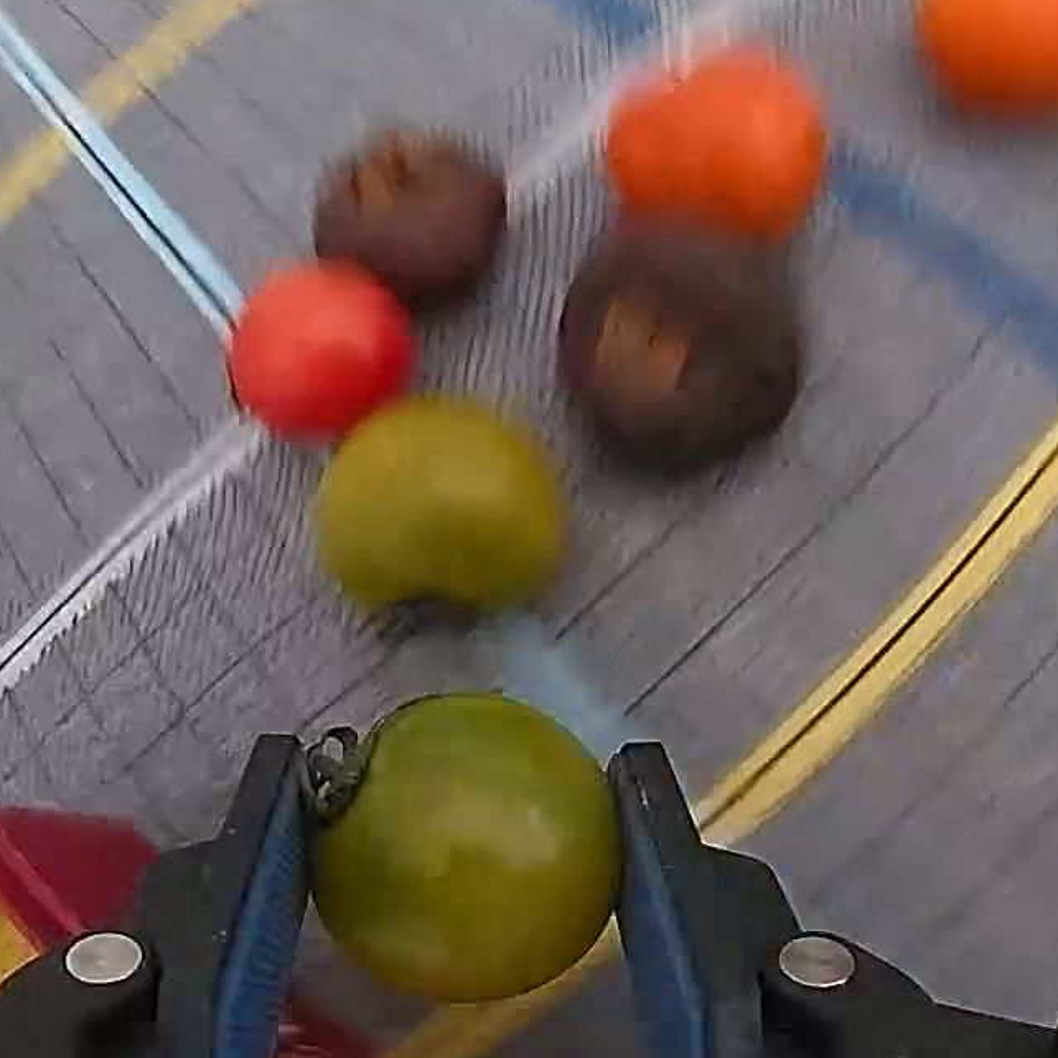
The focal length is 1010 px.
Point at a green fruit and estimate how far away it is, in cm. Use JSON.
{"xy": [472, 856], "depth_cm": 10.3}
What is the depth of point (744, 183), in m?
0.150
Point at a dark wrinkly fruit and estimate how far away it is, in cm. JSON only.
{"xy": [683, 358], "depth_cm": 14.3}
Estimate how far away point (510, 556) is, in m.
0.144
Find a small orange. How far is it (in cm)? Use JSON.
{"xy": [1022, 22], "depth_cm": 14.1}
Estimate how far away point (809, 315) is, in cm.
15.8
